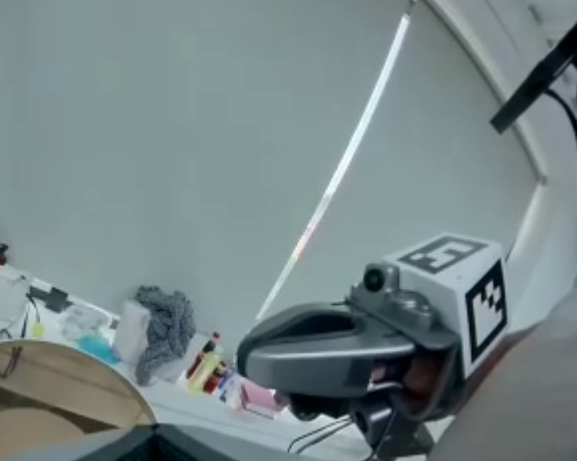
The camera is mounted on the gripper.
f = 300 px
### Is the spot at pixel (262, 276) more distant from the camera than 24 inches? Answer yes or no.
yes

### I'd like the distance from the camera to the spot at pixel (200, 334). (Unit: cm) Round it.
113

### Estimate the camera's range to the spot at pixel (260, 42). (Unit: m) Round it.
1.17

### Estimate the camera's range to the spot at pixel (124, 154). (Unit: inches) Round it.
39

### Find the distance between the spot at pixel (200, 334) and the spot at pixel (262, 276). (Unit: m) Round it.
0.37

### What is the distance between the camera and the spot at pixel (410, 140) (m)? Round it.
1.59

